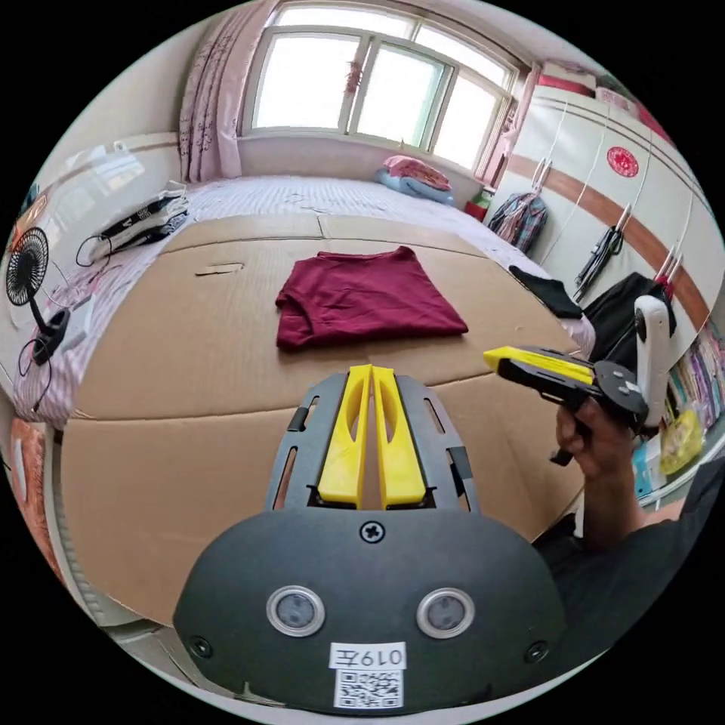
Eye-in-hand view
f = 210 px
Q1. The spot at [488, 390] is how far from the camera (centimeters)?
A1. 33.8 centimeters

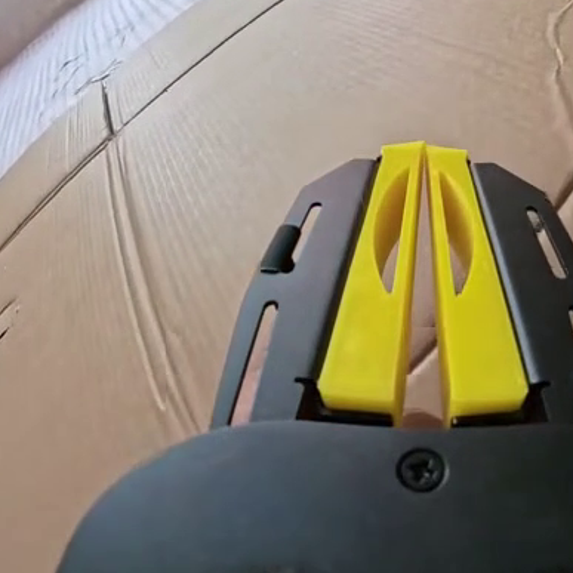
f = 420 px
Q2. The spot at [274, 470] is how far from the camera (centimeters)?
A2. 6.1 centimeters

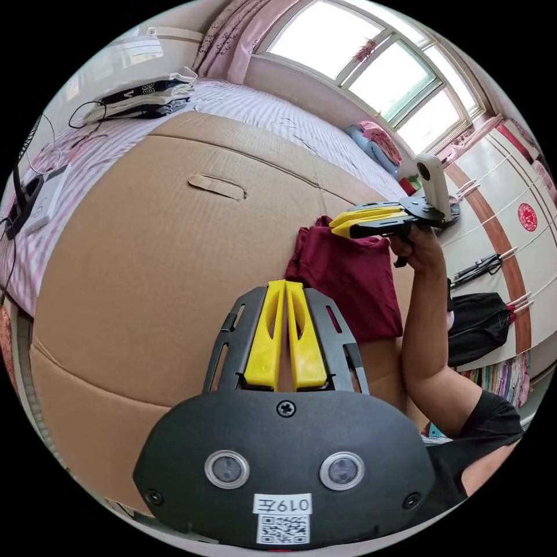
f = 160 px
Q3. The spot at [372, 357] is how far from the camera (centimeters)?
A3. 30.5 centimeters

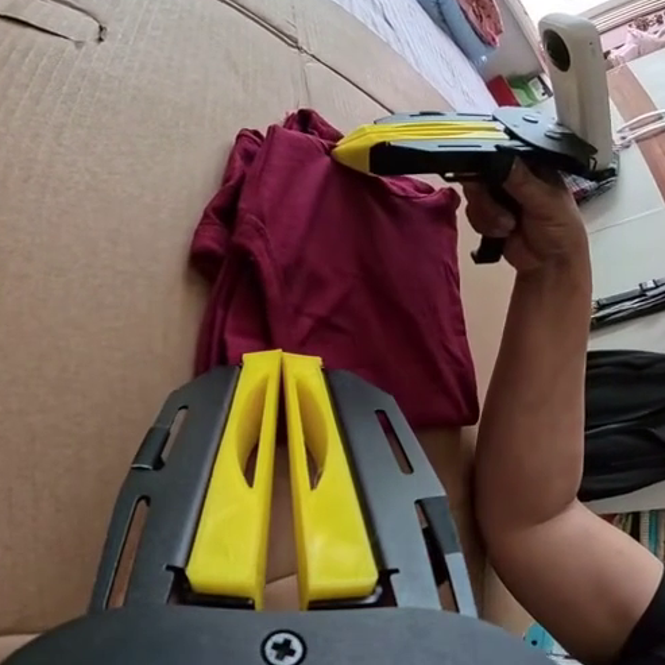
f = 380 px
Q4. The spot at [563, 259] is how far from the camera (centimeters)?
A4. 29.4 centimeters

